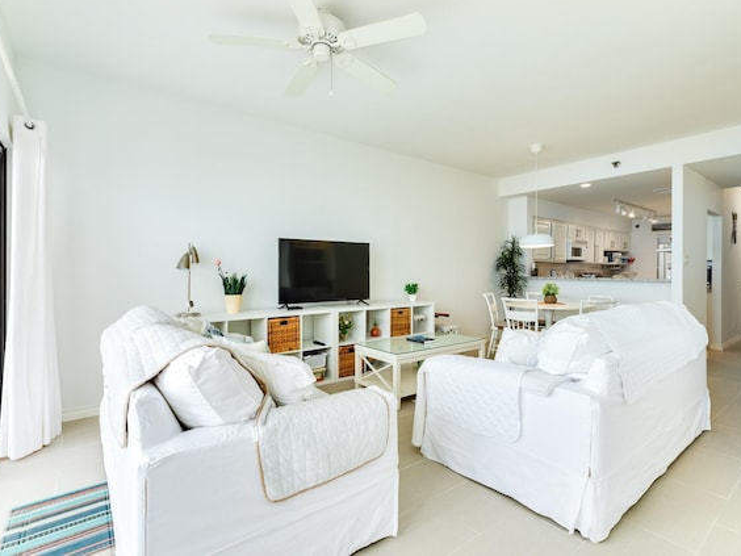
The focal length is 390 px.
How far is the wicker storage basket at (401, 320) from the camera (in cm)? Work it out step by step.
Edges: (400, 307), (400, 336)
Physical size ~ 32.9 cm
Size in the image = 336 - 307 = 29 px
Distance from the camera = focal length * physical size / size in the image = 390 * 32.9 / 29 = 442.4 cm
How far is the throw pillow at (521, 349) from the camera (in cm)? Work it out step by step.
Edges: (498, 344), (537, 352)
Physical size ~ 22.4 cm
Size in the image = sqrt((537 - 498)**2 + (352 - 344)**2) = 40 px
Distance from the camera = focal length * physical size / size in the image = 390 * 22.4 / 40 = 218.4 cm
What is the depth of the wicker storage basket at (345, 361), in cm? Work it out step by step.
Edges: (346, 345), (346, 377)
Physical size ~ 33.7 cm
Size in the image = 377 - 345 = 32 px
Distance from the camera = focal length * physical size / size in the image = 390 * 33.7 / 32 = 410.7 cm
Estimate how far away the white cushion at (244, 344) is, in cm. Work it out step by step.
Edges: (213, 337), (268, 348)
Physical size ~ 33.9 cm
Size in the image = sqrt((268 - 213)**2 + (348 - 337)**2) = 56 px
Distance from the camera = focal length * physical size / size in the image = 390 * 33.9 / 56 = 236.1 cm
